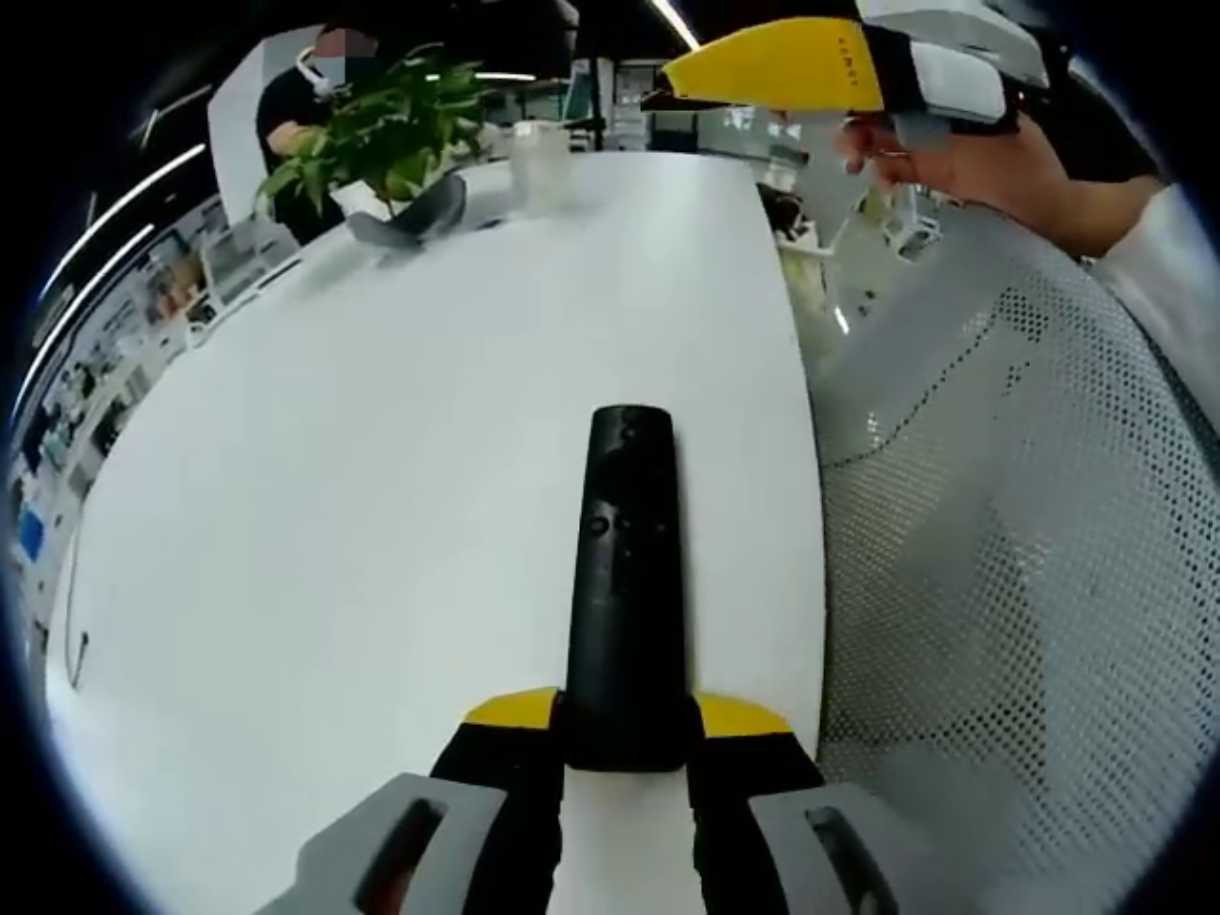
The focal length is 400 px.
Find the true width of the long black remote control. 1.4 inches
